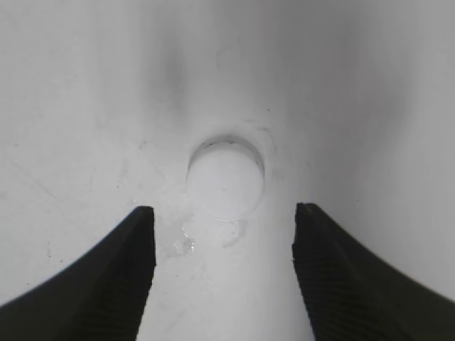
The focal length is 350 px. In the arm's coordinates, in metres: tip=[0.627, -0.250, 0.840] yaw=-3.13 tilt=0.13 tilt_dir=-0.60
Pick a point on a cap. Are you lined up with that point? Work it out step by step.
Cap: pixel (225, 178)
Going straight down, the gripper lands at: (234, 177)
Error right in the image ≈ -0.004 m
Error up in the image ≈ -0.001 m
Image right, in the arm's axes = (cos(yaw), sin(yaw)) = (cos(-3.13), sin(-3.13)) = (-1.000, -0.012)
Image up, in the arm's axes = (-sin(yaw), cos(yaw)) = (0.012, -1.000)
Move = error right * image right + error up * image up = -0.004 * (-1.000, -0.012) + (-0.001) * (0.012, -1.000) = (0.004, 0.001) m
Goal = tip + move = (0.627, -0.250) + (0.004, 0.001) = (0.631, -0.249) m
Distance to move = sqrt(0.004^2 + 0.001^2) = 0.004 m
Lined up (within 0.02 m)? 0.004 < 0.02, so yes
